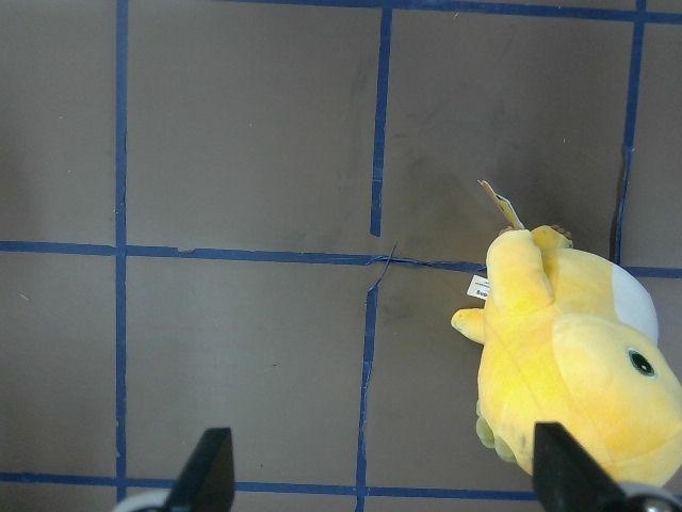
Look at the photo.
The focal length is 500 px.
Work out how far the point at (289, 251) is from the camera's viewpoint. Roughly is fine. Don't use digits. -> forty-seven centimetres
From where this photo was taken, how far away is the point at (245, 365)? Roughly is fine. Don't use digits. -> forty-nine centimetres
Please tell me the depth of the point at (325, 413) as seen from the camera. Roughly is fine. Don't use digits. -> forty-nine centimetres
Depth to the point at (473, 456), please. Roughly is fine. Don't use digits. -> fifty centimetres
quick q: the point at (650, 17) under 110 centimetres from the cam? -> yes
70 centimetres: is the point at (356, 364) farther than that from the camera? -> no
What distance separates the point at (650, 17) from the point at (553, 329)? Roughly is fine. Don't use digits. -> thirty-four centimetres
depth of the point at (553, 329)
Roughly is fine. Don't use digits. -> thirty-one centimetres
